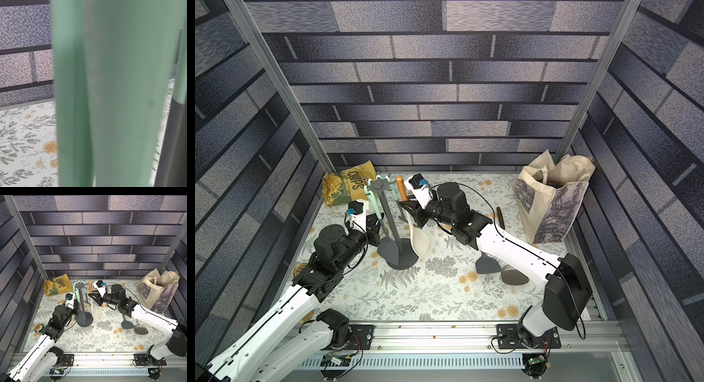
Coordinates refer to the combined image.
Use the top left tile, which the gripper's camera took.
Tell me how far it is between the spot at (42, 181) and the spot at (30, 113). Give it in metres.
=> approx. 0.172 m
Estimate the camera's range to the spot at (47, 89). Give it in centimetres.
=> approx. 61.8 cm
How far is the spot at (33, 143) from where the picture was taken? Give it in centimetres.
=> approx. 48.7 cm
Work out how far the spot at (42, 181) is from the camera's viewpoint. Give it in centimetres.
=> approx. 42.1 cm
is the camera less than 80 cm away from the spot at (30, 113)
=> yep
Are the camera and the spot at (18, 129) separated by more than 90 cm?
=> nope
